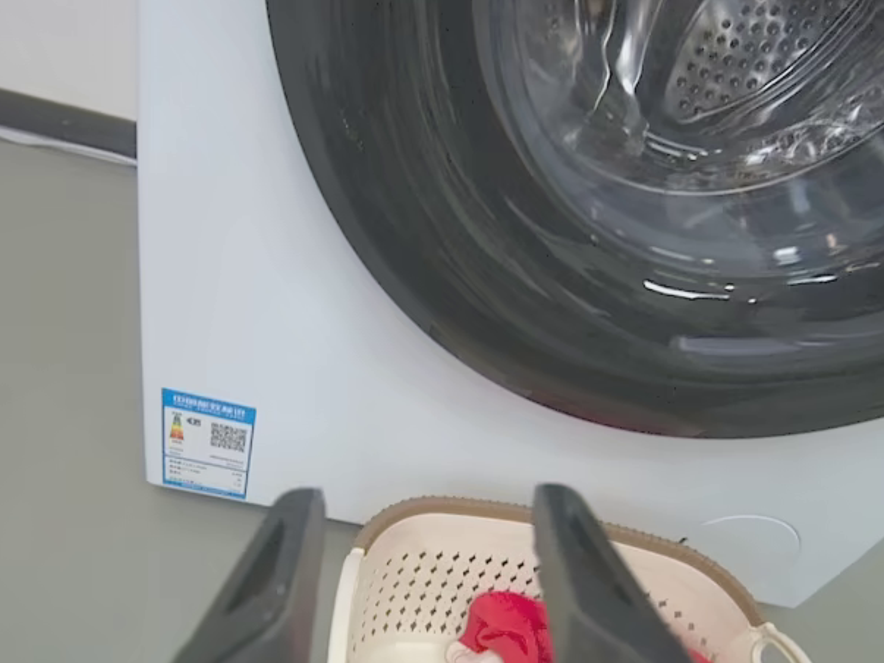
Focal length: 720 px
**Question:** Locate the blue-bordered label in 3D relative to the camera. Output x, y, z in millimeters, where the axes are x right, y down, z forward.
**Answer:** -176, 24, 565

